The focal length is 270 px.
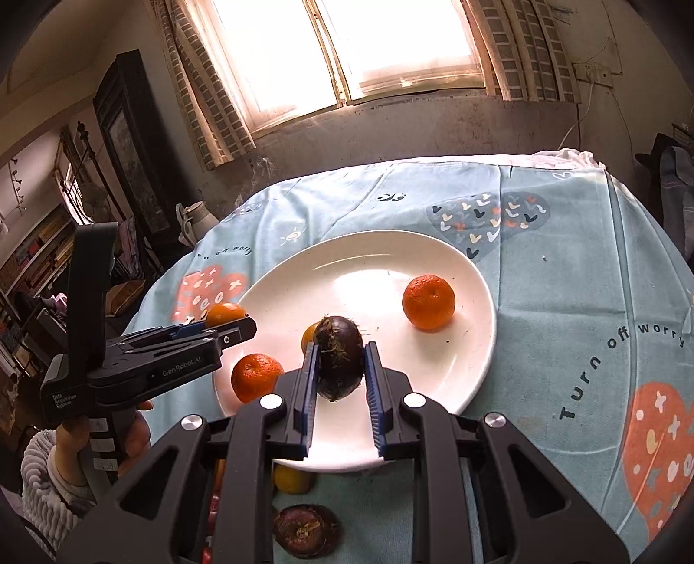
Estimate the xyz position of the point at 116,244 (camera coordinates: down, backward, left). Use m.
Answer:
(-0.380, -1.871, 2.223)

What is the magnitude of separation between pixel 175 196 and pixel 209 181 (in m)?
0.244

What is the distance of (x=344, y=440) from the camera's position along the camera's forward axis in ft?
0.545

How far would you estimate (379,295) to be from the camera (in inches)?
10.41

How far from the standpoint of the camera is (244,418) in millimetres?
67

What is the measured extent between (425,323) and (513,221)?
0.179 meters

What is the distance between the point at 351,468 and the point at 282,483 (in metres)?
0.057

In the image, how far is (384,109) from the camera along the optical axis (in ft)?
2.793

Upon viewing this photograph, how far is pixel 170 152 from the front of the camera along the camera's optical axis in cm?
121.5

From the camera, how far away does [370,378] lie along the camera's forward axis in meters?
0.097

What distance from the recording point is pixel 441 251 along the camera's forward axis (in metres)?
0.250

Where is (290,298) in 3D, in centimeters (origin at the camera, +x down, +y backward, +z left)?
(1.8, -30.4, 6.1)

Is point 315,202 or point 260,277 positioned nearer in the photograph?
point 260,277

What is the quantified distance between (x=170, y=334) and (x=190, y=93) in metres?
1.172

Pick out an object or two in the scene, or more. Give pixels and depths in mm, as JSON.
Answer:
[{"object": "yellow fruit", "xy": [291, 480], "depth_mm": 141}, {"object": "dark brown chestnut-like fruit", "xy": [338, 358], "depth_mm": 117}, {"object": "plate", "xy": [433, 360], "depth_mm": 193}]

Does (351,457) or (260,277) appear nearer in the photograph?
(351,457)

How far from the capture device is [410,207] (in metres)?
0.366

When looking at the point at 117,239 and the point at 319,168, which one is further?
the point at 117,239
